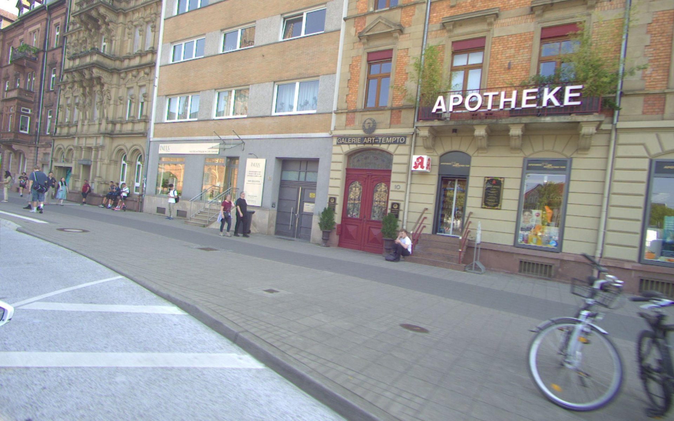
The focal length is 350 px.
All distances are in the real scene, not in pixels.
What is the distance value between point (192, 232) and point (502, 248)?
11.4 m

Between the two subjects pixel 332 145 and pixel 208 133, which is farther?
pixel 208 133

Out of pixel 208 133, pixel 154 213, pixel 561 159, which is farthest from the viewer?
pixel 154 213

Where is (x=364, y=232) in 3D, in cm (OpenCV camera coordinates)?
(106, 48, 1391)

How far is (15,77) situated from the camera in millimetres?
33624

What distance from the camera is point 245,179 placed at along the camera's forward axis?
675 inches

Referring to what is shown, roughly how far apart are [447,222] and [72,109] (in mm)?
29855

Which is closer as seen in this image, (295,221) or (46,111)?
(295,221)

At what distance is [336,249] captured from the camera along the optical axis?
44.8ft

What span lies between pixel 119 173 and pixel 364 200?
19046 mm

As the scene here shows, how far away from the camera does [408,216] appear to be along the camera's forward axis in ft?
41.9

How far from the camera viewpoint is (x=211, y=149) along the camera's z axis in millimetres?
18560

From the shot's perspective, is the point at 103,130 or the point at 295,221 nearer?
the point at 295,221

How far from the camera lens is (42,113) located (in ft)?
97.7

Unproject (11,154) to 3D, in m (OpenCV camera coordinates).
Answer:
(-30.54, -5.86, 32.31)

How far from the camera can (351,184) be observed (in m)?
14.3

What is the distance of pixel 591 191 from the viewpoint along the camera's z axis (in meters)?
10.0

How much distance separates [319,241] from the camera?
14.8 m

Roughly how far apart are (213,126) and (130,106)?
966 cm

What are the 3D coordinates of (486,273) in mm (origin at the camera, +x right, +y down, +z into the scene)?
(4685, 1621, 10976)

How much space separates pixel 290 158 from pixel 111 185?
1493 cm

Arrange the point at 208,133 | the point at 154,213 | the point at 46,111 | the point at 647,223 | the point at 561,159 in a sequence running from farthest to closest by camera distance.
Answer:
the point at 46,111
the point at 154,213
the point at 208,133
the point at 561,159
the point at 647,223

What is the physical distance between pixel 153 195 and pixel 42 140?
17.0m
